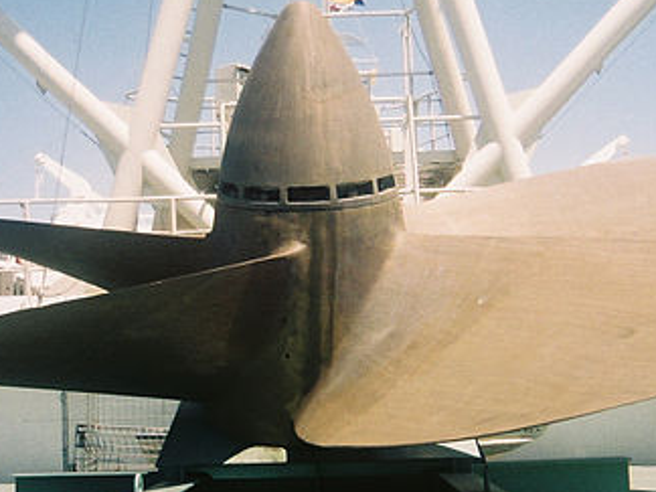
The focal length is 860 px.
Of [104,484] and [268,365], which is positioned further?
[104,484]

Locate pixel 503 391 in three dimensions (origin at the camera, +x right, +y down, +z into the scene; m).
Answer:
(1.66, 1.38, 8.22)

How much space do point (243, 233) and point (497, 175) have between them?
37.3ft

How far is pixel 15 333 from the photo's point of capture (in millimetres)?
8699

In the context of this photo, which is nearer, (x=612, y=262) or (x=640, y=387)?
(x=640, y=387)

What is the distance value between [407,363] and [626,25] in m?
13.2

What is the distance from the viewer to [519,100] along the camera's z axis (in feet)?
80.9

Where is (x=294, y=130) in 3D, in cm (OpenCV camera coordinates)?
(-37, -128, 948)

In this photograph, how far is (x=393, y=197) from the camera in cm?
1028

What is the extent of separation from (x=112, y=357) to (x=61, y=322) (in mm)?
1008

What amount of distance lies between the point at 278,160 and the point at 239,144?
0.52 meters

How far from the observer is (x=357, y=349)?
32.9 feet

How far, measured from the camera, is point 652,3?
63.9 feet

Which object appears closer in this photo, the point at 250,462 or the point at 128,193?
the point at 250,462

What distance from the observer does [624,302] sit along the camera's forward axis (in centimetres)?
912

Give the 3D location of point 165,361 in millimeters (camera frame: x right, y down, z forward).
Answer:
(-1885, 1330, 10008)

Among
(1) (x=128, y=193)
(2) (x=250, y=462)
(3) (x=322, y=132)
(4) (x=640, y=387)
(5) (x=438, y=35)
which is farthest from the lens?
(5) (x=438, y=35)

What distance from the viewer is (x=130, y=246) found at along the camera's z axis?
10266mm

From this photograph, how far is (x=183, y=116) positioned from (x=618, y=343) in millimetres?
16834

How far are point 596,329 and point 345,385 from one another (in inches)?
111

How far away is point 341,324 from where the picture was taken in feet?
33.2

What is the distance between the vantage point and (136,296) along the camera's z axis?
8831 millimetres

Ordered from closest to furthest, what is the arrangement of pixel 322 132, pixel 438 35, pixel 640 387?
1. pixel 640 387
2. pixel 322 132
3. pixel 438 35
